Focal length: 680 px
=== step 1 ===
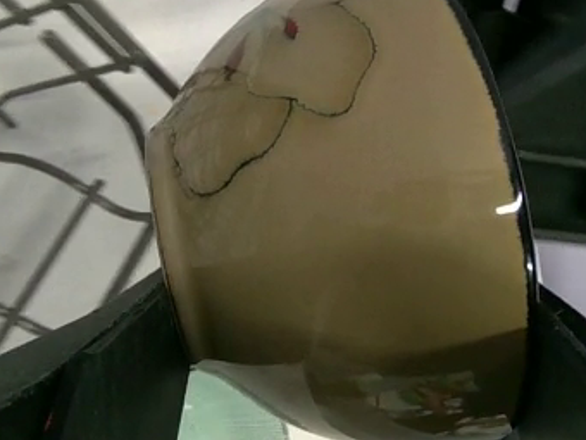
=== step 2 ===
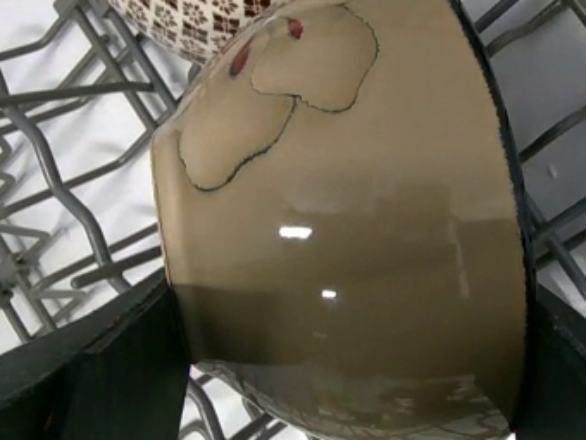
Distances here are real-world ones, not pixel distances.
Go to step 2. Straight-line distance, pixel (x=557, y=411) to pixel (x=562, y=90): 118 mm.
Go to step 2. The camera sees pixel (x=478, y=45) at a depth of 113 mm.
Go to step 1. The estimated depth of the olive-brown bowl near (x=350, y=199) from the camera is 108 mm.
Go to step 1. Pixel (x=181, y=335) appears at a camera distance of 128 mm.
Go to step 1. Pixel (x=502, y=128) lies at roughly 105 mm from the camera.
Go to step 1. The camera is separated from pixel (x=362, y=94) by 111 mm.
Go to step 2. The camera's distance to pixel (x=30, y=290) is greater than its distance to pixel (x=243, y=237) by 196 mm.
